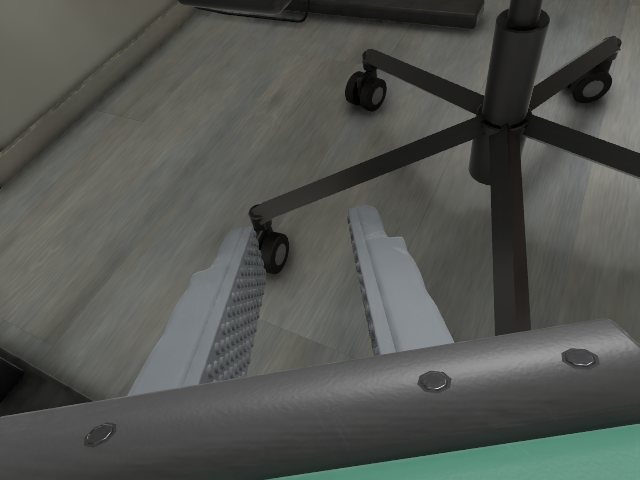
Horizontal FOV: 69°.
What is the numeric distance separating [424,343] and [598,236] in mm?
603

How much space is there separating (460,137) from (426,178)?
170 mm

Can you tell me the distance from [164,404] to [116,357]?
0.584 meters

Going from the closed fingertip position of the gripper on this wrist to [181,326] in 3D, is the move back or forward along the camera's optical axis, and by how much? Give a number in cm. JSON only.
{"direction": "back", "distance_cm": 6.8}

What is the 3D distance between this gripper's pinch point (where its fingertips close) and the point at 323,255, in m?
0.455

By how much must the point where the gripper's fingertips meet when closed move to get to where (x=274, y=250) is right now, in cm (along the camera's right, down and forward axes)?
(-5.3, 1.2, 41.2)

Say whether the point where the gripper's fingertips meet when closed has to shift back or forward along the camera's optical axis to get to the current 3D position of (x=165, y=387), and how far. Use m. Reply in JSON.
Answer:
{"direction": "back", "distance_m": 0.091}

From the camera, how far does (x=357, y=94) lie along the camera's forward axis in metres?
0.801

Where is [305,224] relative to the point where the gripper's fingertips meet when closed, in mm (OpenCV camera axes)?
(-16, -25, 493)

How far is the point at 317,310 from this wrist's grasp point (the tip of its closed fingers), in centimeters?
41.3

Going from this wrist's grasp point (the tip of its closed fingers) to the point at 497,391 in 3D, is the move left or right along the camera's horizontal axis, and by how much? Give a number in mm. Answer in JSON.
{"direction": "right", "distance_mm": 30}

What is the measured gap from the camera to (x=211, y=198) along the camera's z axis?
2.430 feet

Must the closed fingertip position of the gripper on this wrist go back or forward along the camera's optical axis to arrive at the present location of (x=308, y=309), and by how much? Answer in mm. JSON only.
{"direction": "forward", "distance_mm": 407}

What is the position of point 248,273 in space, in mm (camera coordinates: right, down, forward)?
(-24, 11, 158)

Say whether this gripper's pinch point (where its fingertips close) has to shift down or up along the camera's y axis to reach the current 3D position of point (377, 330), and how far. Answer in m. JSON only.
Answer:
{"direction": "down", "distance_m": 0.018}

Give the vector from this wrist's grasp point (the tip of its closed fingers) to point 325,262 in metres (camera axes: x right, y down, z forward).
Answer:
(0.013, 0.029, 0.447)

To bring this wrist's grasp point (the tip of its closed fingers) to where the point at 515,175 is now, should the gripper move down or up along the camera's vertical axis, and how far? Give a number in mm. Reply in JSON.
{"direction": "up", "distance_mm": 70}

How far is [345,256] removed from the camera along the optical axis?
63.3 centimetres

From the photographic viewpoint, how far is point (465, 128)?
52.5cm

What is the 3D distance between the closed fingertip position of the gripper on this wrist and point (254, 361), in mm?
409
